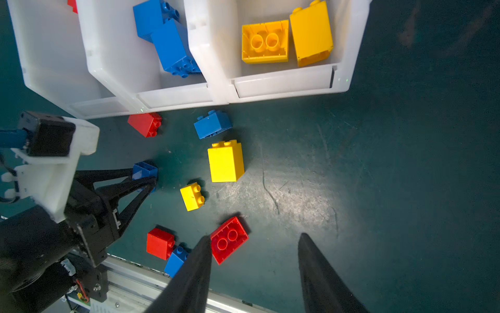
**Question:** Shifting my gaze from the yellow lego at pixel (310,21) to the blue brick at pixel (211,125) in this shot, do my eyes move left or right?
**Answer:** left

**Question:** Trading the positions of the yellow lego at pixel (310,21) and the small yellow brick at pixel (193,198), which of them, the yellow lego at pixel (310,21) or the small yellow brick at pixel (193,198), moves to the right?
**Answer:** the small yellow brick

